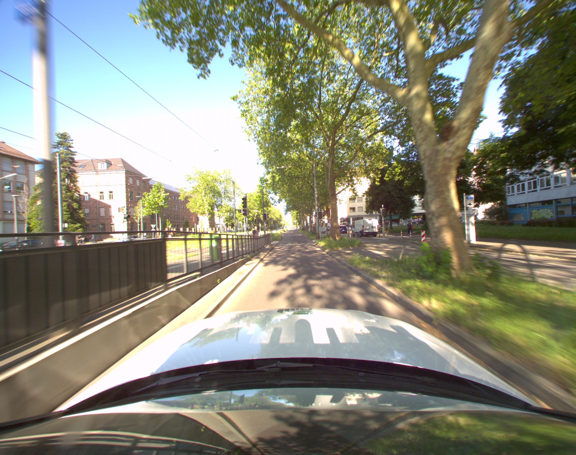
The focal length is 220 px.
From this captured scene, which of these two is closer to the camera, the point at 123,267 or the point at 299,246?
the point at 123,267

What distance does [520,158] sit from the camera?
13.7 meters

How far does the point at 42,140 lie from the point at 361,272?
6.83 metres

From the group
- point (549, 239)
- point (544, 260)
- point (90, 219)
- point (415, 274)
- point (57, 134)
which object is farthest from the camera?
point (90, 219)

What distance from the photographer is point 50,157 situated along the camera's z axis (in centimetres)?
216

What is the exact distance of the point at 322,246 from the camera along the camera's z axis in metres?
15.7

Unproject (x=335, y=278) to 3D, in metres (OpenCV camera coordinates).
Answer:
(1.31, 1.55, 6.48)

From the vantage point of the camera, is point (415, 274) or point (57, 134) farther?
point (415, 274)

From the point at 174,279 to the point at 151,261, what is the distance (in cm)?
70

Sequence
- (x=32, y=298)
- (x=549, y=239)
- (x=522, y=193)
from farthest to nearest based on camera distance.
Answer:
(x=522, y=193), (x=549, y=239), (x=32, y=298)

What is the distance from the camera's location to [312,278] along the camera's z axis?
6.45m

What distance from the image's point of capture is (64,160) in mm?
2198

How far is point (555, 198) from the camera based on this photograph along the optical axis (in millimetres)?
29447

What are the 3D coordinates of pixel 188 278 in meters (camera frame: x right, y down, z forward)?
(-2.17, 1.08, 4.53)

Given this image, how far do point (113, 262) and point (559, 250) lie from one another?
15247 mm

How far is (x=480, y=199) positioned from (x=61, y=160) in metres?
30.9

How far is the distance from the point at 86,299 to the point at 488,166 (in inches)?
791

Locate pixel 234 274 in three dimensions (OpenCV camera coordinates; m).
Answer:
(-1.83, 1.51, 6.83)

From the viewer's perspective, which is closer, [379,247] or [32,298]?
[32,298]

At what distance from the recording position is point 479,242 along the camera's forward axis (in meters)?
14.1

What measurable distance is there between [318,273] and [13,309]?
6454 millimetres

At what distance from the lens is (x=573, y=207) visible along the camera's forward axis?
95.6ft

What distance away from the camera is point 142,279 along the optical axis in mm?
3024
